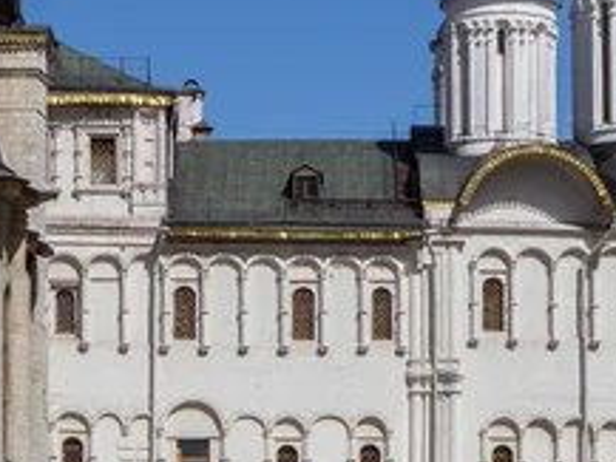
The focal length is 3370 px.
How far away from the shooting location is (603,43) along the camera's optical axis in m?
67.7

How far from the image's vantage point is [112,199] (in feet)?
213

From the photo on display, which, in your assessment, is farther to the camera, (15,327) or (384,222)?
(384,222)

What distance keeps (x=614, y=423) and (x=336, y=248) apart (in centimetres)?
640

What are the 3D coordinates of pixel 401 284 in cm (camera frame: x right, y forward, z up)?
(181, 6524, -104)

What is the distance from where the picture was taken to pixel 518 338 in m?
65.4

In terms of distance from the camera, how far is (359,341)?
214ft

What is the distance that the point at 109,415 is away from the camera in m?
64.7

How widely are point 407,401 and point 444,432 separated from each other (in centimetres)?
93

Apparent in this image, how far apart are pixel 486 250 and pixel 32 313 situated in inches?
818

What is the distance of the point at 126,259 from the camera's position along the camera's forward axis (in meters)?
64.8

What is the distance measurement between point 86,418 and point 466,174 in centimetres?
881

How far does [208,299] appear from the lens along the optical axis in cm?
6494

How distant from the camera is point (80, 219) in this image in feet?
213

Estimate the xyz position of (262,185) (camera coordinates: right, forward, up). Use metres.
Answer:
(-0.89, 66.65, 0.90)

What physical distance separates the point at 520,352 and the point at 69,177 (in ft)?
30.7

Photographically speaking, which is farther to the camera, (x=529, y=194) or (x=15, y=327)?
(x=529, y=194)

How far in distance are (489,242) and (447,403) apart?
327 centimetres

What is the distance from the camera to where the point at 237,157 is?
6737 cm

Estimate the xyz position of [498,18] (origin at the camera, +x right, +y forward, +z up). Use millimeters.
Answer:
(3841, 68042, 4304)
